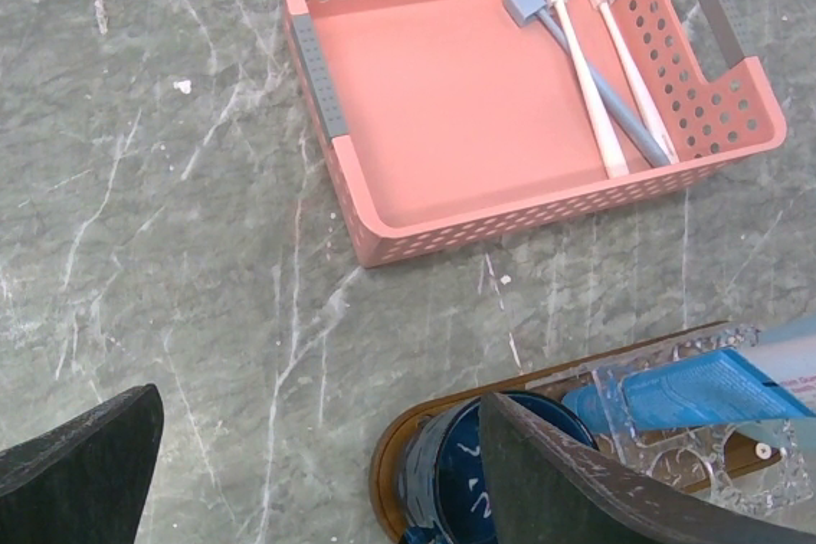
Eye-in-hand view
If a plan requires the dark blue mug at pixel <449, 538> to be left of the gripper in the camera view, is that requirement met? No.
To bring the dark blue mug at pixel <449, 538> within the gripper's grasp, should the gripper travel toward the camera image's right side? Yes.
